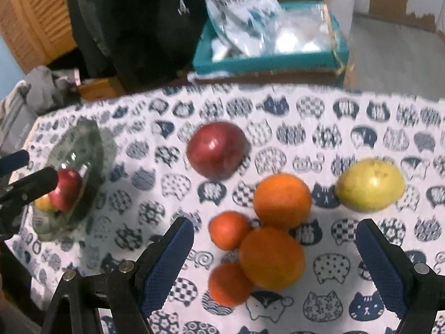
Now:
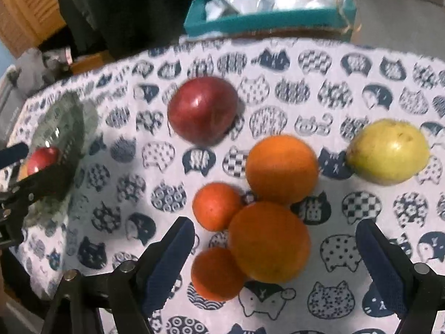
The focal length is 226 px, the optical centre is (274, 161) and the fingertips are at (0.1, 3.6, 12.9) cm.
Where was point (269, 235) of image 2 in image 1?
[272, 252]
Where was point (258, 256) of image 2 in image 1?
[263, 269]
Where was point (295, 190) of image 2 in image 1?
[293, 217]
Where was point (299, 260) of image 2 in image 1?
[296, 273]
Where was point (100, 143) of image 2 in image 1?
[121, 172]
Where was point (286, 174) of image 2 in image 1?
[285, 204]
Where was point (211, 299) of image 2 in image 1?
[222, 306]
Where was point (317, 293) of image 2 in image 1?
[311, 301]
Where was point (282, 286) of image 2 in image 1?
[282, 295]
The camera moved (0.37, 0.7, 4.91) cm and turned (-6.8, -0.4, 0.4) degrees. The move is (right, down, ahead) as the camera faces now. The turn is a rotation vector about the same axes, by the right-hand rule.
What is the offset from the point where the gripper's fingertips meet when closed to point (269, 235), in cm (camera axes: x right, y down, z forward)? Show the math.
Match in image 1: (272, 252)
Lens distortion: too large to triangulate
Depth by eye ≈ 14.7 cm
Right of the camera ≈ -0.3 cm
Down from the camera ≈ 5.0 cm
Offset = (right, down, depth) − fingertips = (-0.3, 5.0, 14.7) − (0.1, 3.6, 12.9) = (-0.4, 1.4, 1.8) cm
Would the fingertips close on that exact spot? maybe
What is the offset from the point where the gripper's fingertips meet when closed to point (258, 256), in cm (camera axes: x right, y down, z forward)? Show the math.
Match in image 1: (263, 269)
Lens distortion: too large to triangulate
Depth by eye ≈ 14.2 cm
Right of the camera ≈ -1.1 cm
Down from the camera ≈ 6.4 cm
Offset = (right, down, depth) − fingertips = (-1.1, 6.4, 14.2) − (0.1, 3.6, 12.9) = (-1.2, 2.8, 1.3) cm
Would the fingertips close on that exact spot? no
